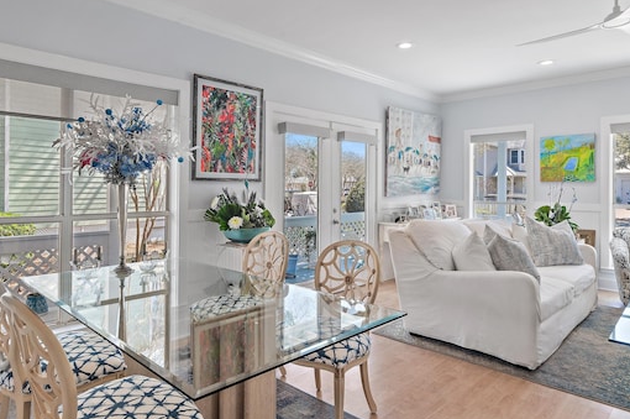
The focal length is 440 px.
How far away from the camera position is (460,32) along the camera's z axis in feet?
12.5

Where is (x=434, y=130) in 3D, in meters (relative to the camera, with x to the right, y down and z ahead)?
(1.74, -1.16, 6.39)

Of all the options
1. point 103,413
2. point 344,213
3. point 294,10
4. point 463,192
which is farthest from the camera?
point 463,192

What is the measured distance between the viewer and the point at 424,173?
6225 mm

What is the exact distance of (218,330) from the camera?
5.21 ft

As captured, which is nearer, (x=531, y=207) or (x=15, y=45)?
(x=15, y=45)

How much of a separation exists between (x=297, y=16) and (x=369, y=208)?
261 cm

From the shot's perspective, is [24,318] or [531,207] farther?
[531,207]

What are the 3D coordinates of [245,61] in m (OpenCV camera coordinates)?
(-0.63, -1.34, 3.89)

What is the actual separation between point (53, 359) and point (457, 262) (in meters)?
2.87

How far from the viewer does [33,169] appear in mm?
2816

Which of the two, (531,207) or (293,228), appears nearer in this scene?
(293,228)

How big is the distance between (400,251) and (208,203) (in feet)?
5.38

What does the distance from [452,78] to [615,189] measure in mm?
2328

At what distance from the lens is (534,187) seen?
18.9 feet

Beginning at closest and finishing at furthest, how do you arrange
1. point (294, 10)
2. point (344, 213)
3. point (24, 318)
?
point (24, 318), point (294, 10), point (344, 213)

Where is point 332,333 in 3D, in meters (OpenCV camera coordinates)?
(0.06, 0.43, 1.55)

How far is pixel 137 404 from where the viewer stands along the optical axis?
138cm

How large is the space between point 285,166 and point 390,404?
98.0 inches

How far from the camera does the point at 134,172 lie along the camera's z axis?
2.21 m

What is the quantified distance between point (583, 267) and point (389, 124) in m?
2.67

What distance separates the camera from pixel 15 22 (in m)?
2.61

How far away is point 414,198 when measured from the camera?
609 centimetres
